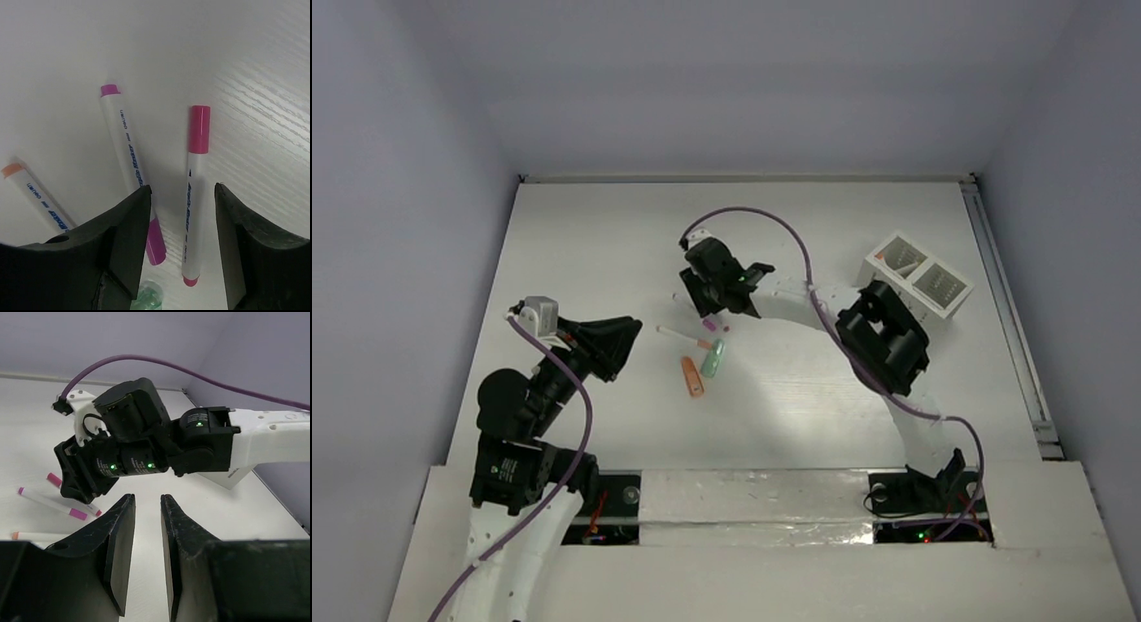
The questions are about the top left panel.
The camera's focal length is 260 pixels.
(1) Quick check: fingertips to the pink-capped pen at (x=193, y=161), along the approach axis, how far, in millimeters?
Solution: 29 mm
(2) Side offset from my fingertips to the pink-capped pen at (x=193, y=161), in millimeters?
Solution: Right: 6 mm
